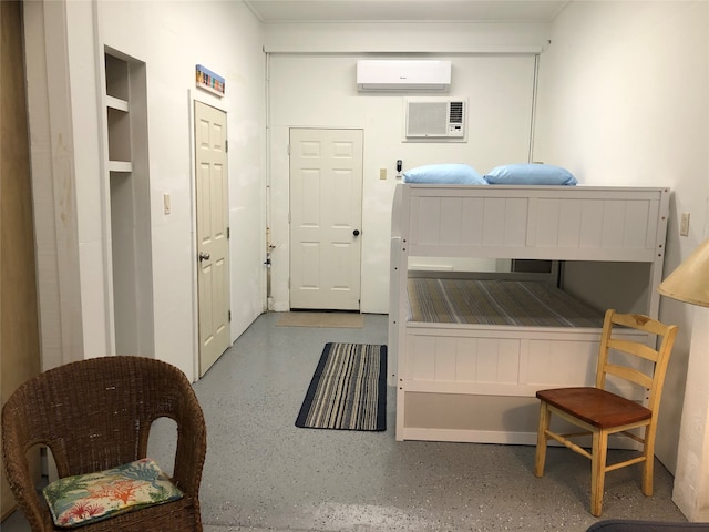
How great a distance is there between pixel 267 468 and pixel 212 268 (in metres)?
1.86

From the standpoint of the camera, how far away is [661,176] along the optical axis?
2.90 m

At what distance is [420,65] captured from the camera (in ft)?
17.7

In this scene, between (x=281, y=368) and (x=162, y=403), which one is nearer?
(x=162, y=403)

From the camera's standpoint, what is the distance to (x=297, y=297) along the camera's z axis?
19.6ft

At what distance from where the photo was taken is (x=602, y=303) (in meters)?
3.54

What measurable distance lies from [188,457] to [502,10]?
4.81 metres

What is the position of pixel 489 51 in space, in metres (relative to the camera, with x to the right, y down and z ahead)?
(1.34, -2.13, 5.39)

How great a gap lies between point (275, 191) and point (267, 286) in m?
1.04

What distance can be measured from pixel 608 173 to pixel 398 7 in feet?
8.50

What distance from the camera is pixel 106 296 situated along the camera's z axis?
2.52m

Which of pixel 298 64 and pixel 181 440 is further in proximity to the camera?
pixel 298 64

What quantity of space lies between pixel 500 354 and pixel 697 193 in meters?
1.22

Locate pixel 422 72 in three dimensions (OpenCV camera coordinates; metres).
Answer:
(0.68, -1.92, 5.39)

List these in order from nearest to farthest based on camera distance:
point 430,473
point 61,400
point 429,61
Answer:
point 61,400, point 430,473, point 429,61

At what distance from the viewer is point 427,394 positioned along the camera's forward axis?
2.99 meters

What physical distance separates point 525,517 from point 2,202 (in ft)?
8.45

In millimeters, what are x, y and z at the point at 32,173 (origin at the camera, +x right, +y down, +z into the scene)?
(-1349, -388, 2271)

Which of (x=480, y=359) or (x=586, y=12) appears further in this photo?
(x=586, y=12)

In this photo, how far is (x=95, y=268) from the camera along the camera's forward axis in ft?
8.01

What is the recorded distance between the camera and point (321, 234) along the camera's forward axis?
5.86 meters

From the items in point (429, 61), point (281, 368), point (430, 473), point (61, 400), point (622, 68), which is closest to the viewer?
point (61, 400)

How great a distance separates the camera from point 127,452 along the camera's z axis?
2.05 meters
